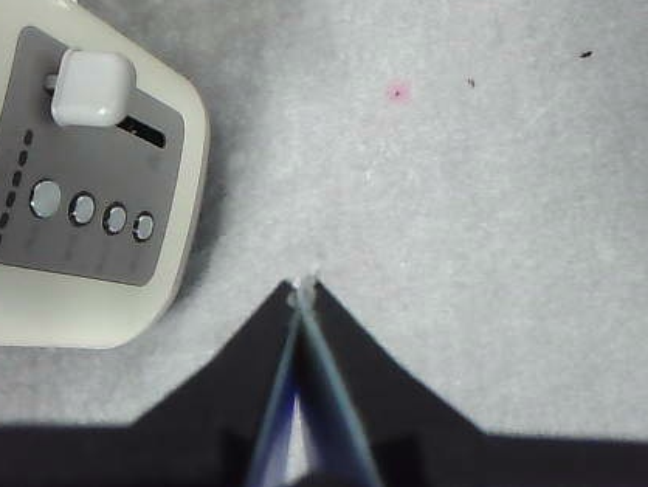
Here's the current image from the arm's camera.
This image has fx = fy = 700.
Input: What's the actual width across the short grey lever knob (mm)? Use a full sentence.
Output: The physical width of the short grey lever knob comes out to 28 millimeters.
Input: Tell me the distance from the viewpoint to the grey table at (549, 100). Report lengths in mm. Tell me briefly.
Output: The grey table is at a depth of 324 millimeters.
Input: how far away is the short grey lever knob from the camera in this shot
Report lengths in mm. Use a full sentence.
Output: The z-distance from the camera to the short grey lever knob is 236 millimeters.
